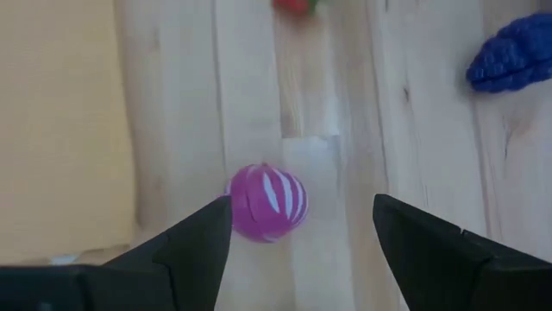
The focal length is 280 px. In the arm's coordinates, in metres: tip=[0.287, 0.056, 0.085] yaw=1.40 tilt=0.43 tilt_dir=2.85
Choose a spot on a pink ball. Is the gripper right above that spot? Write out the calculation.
Pink ball: at (267, 193)
Going straight down, the gripper lands at: (290, 195)
Offset right in the picture ≈ -0.013 m
Offset up in the picture ≈ 0.002 m
Picture right, in the arm's axes = (cos(yaw), sin(yaw)) = (cos(1.40), sin(1.40)) = (0.170, 0.985)
Picture up, in the arm's axes = (-sin(yaw), cos(yaw)) = (-0.985, 0.170)
Move = offset right × picture right + offset up × picture up = -0.013 × (0.170, 0.985) + 0.002 × (-0.985, 0.170) = (-0.004, -0.012) m
Goal = tip + move = (0.287, 0.056) + (-0.004, -0.012) = (0.283, 0.044) m
Distance to move = √((-0.004)² + (-0.012)²) = 0.013 m
Lined up (within 0.02 m)? 0.013 < 0.02, so yes
